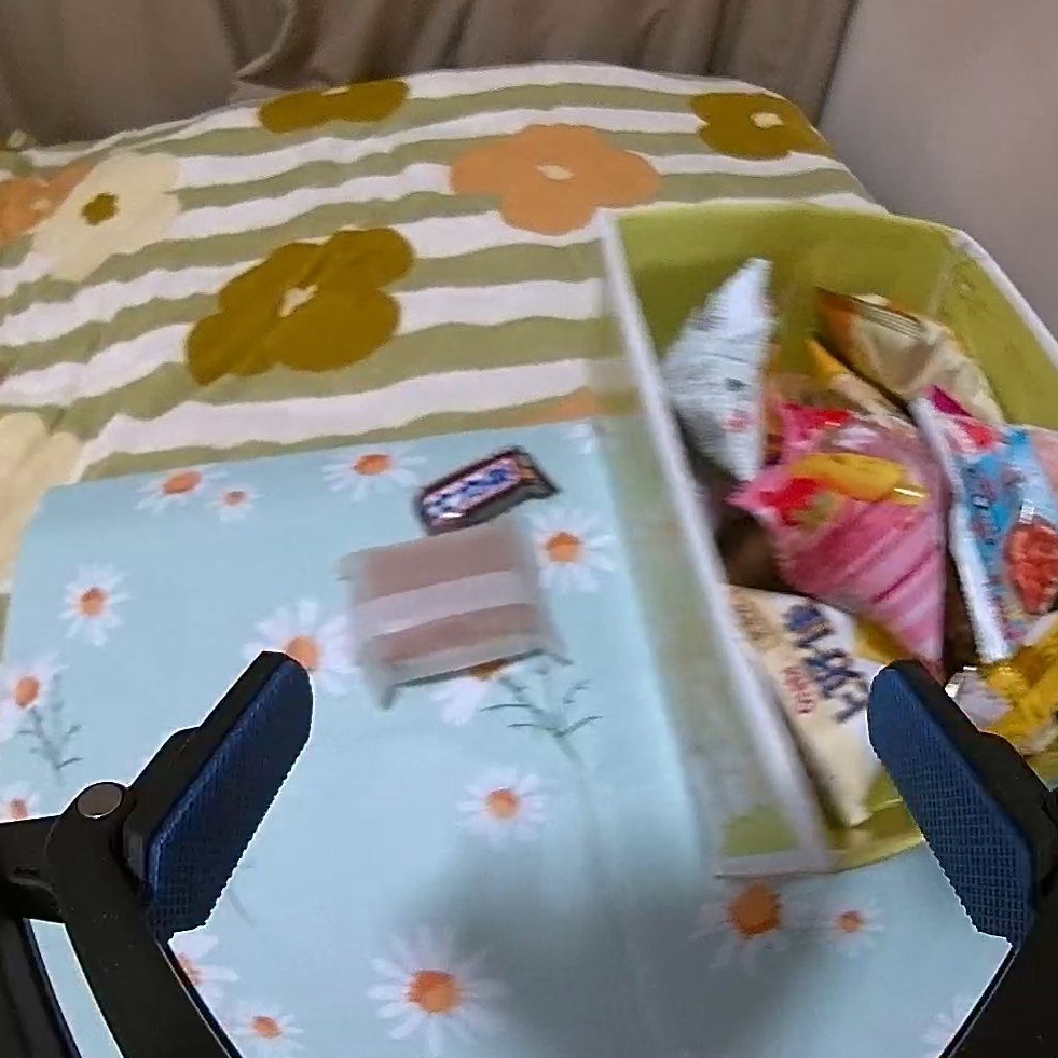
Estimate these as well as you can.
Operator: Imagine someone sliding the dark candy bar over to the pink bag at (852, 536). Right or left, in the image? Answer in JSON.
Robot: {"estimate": "right"}
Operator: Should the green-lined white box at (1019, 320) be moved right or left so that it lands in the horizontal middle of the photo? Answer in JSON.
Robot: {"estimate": "left"}
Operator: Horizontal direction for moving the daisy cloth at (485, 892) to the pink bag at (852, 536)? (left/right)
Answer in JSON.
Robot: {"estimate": "right"}
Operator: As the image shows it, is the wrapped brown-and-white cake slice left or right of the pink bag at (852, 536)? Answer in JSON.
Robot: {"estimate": "left"}
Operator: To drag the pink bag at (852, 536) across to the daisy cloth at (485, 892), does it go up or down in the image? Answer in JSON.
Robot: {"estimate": "down"}
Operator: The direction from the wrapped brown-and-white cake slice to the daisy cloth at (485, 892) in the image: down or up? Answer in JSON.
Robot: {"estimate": "down"}
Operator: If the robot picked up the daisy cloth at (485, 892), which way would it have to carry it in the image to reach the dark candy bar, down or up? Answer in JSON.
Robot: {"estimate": "up"}
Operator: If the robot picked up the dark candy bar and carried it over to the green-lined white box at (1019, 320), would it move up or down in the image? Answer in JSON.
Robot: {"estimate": "up"}
